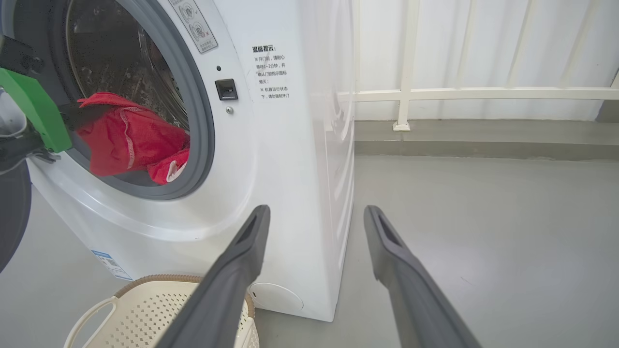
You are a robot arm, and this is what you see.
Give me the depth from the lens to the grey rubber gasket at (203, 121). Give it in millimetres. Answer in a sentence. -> In camera coordinates, the grey rubber gasket at (203, 121) has a depth of 291 mm.
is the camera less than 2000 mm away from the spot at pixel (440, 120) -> yes
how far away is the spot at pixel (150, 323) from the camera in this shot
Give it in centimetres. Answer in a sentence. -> The camera is separated from the spot at pixel (150, 323) by 49.6 cm.
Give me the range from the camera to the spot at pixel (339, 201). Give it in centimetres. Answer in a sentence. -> The spot at pixel (339, 201) appears at a camera distance of 44.0 cm.
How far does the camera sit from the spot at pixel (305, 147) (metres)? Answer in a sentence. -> The distance between the lens and the spot at pixel (305, 147) is 0.258 m.
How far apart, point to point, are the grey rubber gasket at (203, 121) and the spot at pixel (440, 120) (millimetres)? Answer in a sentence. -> Between the grey rubber gasket at (203, 121) and the spot at pixel (440, 120), the distance is 1221 mm.
